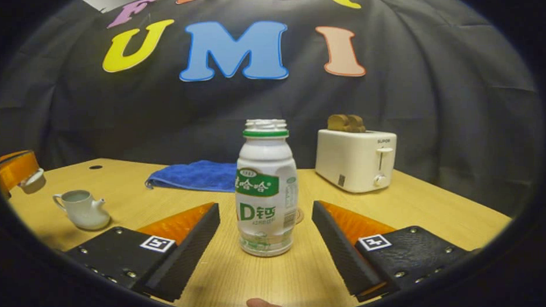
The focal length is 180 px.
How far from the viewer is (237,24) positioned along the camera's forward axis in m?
0.44

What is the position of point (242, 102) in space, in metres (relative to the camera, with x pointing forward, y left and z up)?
(0.519, 0.092, 0.177)

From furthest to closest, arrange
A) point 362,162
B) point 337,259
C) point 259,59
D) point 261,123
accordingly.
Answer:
point 259,59 > point 362,162 > point 261,123 > point 337,259

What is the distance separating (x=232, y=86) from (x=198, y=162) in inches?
11.42

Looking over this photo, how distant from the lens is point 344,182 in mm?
384

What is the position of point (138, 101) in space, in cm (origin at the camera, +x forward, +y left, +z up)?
(47.6, 49.0, 21.6)

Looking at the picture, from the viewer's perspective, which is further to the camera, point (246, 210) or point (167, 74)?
point (167, 74)

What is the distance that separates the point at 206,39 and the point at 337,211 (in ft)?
2.13

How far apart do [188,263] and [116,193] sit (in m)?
0.35

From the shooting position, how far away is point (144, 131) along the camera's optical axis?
0.51 meters

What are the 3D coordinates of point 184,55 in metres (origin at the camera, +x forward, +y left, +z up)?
(0.453, 0.293, 0.382)

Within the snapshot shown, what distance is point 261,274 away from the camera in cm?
14.1

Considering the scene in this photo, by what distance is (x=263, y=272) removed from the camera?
0.14m

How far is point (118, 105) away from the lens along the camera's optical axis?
0.46 m

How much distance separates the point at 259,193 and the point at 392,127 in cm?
65.8

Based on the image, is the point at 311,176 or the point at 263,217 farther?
the point at 311,176

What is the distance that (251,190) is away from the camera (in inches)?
6.26

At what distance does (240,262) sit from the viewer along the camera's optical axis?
159 mm

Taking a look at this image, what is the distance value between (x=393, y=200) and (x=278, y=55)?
1.870ft

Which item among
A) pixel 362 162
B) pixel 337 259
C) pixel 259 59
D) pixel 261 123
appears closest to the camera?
pixel 337 259

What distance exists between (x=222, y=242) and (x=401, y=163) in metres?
0.73

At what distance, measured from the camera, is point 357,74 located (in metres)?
0.52

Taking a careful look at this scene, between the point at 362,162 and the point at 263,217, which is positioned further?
the point at 362,162
